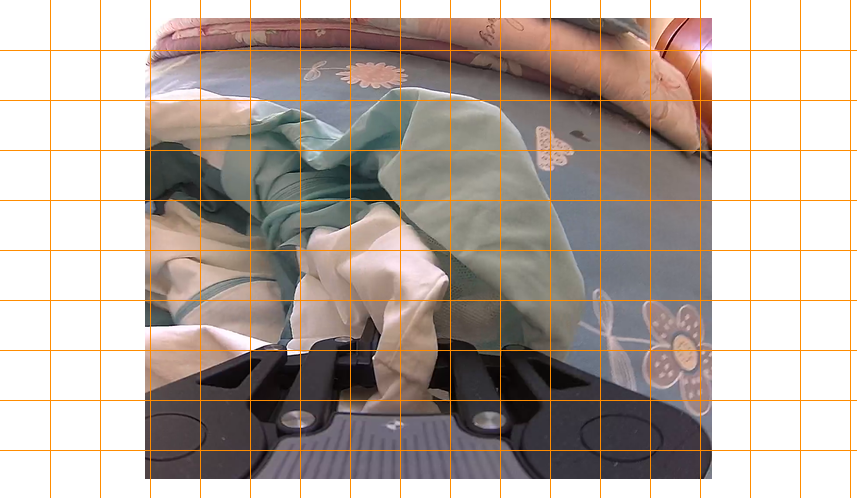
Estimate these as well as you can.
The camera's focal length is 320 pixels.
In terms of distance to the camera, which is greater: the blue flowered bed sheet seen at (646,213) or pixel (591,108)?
pixel (591,108)
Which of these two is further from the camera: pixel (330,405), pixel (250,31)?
pixel (250,31)
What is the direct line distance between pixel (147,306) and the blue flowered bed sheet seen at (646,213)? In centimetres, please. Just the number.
65.4
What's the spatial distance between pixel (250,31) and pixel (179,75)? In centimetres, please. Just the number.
25.8
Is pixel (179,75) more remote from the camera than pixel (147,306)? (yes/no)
yes
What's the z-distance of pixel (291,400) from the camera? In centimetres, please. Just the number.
6.1
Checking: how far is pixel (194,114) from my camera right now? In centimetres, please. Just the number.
20.9
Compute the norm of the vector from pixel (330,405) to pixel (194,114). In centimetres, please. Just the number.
27.6
